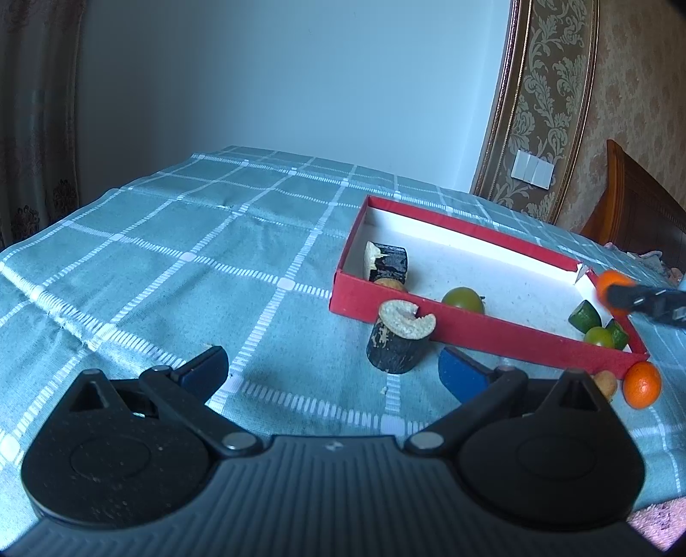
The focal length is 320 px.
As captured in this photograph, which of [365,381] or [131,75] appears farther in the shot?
[131,75]

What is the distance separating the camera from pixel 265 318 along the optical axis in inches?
8.39

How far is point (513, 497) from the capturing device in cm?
3.9

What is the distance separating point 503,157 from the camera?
31.98 inches

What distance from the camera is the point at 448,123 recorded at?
0.82 meters

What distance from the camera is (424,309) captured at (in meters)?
0.20

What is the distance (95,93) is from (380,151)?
35.21 inches

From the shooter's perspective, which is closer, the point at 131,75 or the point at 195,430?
the point at 195,430

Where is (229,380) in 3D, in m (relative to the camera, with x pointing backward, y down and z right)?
(-0.162, 0.059, -0.057)

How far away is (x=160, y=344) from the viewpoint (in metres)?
0.17

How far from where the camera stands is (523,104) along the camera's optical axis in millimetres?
727

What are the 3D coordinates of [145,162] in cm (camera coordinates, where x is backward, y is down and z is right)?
(-78.9, -33.0, -55.7)

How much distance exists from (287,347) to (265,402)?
0.152ft

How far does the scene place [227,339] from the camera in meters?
0.19

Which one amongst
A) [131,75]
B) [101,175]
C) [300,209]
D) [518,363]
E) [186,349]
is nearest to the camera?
[186,349]

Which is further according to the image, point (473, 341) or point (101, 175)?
point (101, 175)

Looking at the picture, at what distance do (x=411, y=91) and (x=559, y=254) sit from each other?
2.124 feet

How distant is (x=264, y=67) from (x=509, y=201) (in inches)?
32.73

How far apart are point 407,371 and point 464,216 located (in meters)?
0.39

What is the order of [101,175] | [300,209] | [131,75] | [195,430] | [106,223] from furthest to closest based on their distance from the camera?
1. [101,175]
2. [131,75]
3. [300,209]
4. [106,223]
5. [195,430]

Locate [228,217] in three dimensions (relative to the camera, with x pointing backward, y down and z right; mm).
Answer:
(-335, -62, -115)

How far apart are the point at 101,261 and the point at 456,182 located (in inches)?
37.15
